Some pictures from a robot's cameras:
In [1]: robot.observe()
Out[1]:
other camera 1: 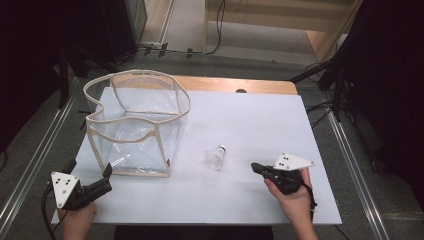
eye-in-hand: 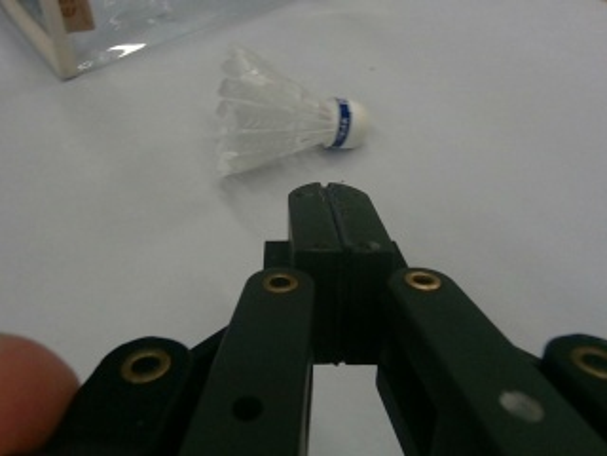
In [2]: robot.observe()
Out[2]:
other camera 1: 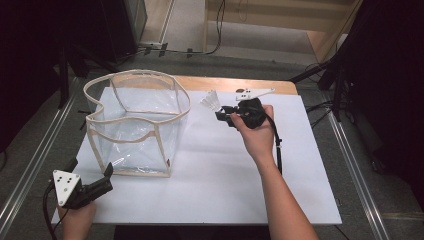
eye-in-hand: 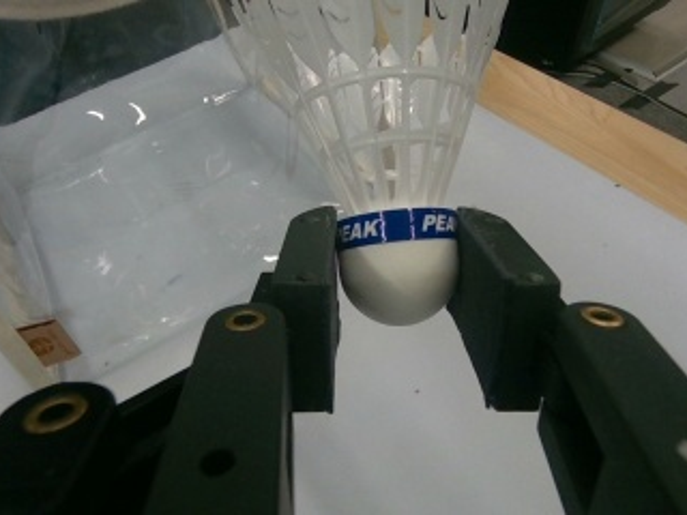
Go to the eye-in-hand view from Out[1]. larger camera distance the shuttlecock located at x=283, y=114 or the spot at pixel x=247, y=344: shuttlecock located at x=283, y=114
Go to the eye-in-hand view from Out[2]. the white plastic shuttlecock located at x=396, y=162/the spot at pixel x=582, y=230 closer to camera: white plastic shuttlecock located at x=396, y=162
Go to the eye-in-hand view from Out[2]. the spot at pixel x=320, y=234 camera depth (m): 0.10
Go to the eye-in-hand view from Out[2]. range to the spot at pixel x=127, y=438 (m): 0.07
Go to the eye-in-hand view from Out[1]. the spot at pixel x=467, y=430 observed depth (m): 0.05
